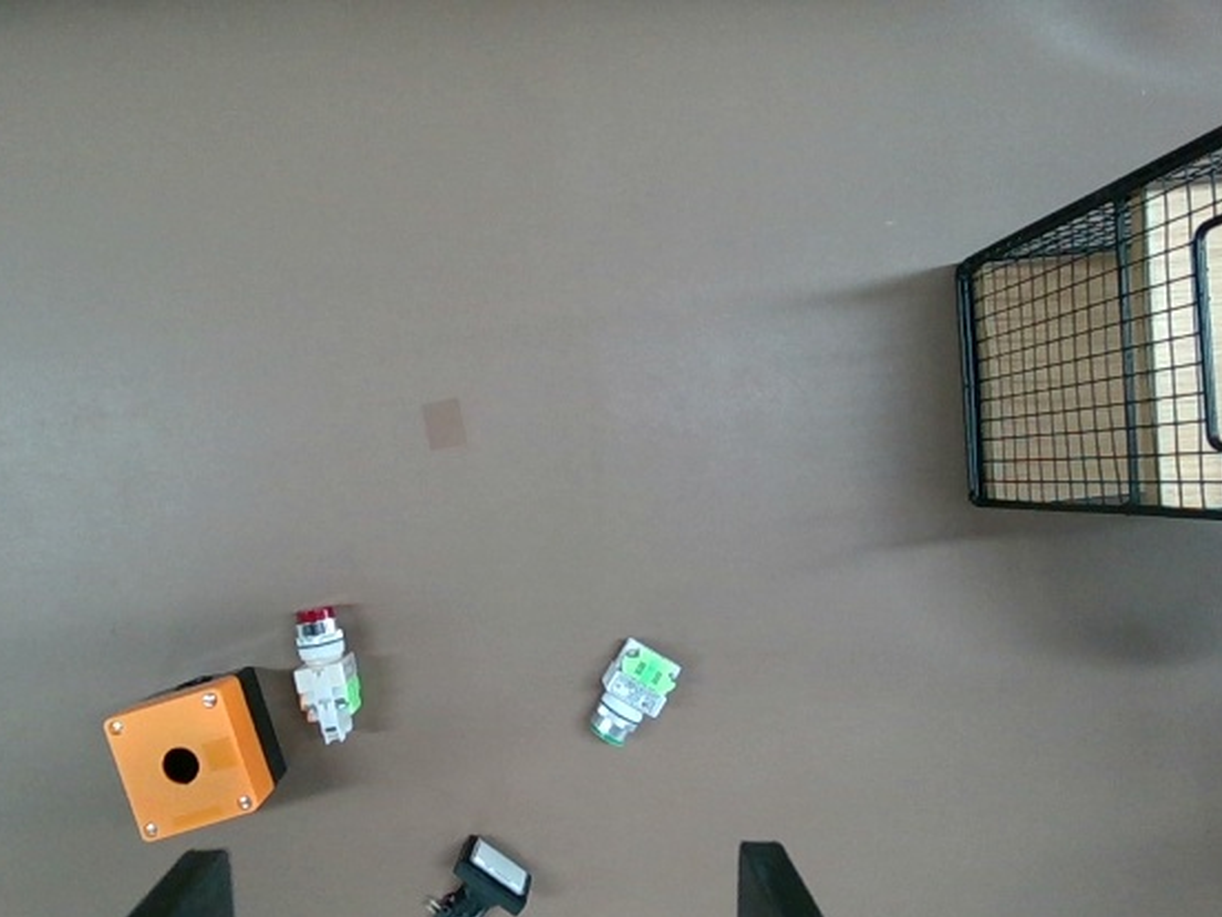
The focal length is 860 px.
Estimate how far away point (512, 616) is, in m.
0.56
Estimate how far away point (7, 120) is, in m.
0.53
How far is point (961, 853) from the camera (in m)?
0.58
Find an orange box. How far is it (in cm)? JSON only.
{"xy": [195, 751], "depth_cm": 49.9}
